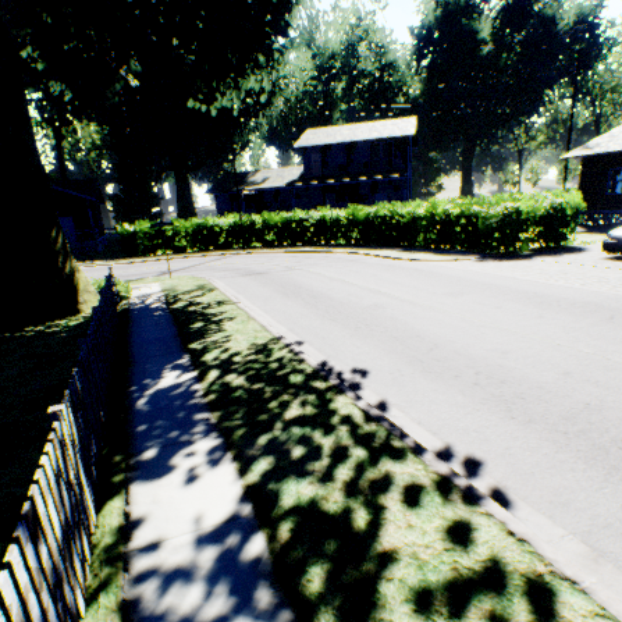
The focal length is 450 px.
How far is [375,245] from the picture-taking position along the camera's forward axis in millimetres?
27851

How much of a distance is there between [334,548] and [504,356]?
562cm

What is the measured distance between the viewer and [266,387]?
7087mm

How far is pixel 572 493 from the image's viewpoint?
4228 mm

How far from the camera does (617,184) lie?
3254 cm

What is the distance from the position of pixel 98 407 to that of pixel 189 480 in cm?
201

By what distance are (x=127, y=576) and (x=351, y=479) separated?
7.37 feet

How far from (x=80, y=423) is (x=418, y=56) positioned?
7830cm

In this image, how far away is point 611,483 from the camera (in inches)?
171

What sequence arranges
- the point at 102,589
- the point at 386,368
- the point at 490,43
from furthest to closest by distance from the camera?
1. the point at 490,43
2. the point at 386,368
3. the point at 102,589

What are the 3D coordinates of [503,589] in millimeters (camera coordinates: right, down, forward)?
(1403, 2038, 3061)

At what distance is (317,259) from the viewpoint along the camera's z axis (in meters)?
23.9

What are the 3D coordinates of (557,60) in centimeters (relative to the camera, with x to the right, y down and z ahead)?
(3976, -3985, 7706)

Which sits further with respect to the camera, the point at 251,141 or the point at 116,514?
the point at 251,141

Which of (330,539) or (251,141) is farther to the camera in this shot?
(251,141)

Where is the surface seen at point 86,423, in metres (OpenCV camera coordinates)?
(-2.51, 1.28, 4.85)

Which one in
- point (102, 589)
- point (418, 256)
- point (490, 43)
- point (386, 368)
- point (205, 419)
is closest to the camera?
point (102, 589)

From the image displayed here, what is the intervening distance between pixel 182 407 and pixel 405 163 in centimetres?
4168

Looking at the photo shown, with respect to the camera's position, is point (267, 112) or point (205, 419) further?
point (267, 112)

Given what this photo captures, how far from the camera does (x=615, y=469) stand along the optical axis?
14.9 feet

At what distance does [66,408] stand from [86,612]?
1.71 meters

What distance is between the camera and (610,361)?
7423 millimetres

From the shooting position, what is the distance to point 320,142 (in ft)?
146
